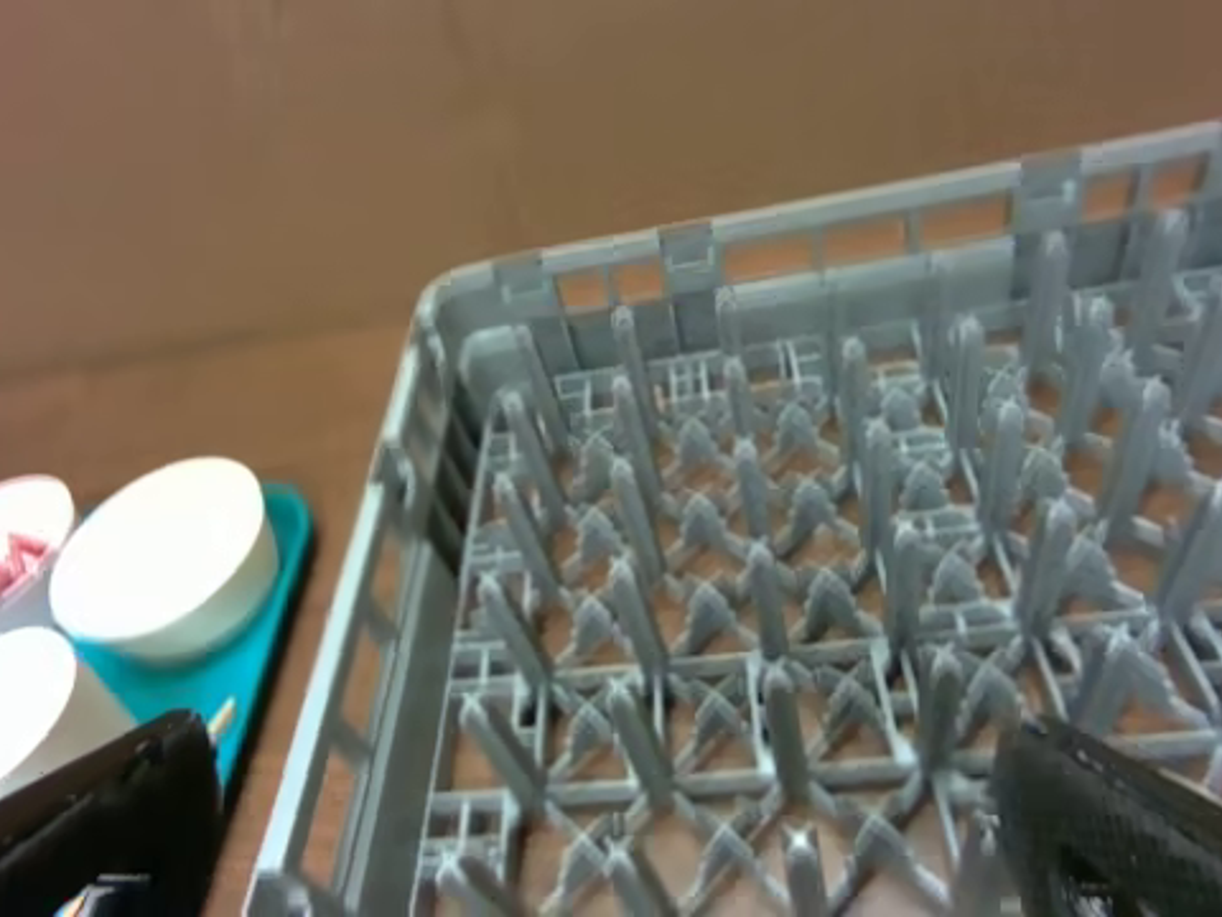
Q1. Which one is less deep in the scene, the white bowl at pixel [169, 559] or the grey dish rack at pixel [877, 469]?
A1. The grey dish rack.

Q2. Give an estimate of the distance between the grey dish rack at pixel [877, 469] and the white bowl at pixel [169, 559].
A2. 365 mm.

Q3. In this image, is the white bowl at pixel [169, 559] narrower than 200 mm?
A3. Yes.

